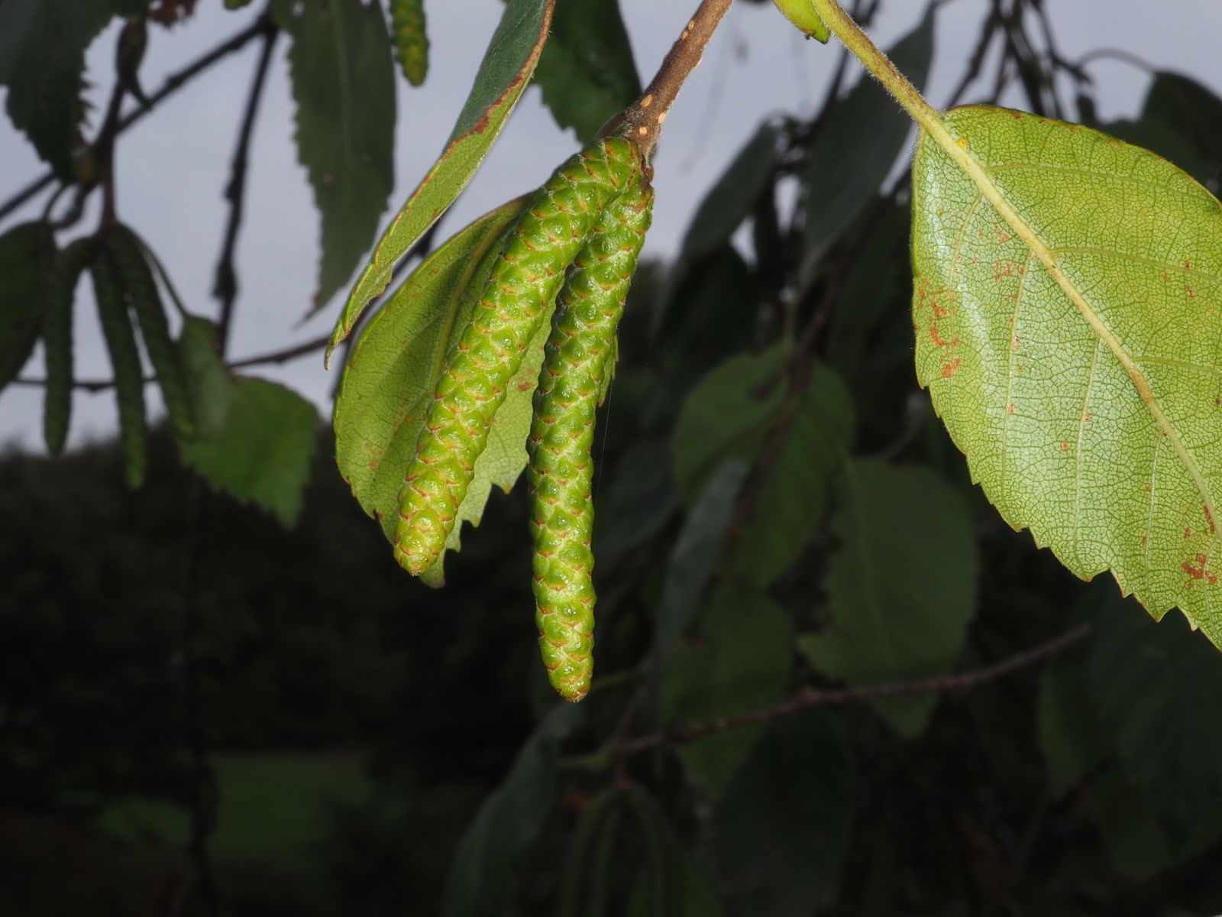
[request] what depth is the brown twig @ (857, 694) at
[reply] 17 centimetres
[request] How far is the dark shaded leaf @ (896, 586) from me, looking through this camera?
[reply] 21 centimetres
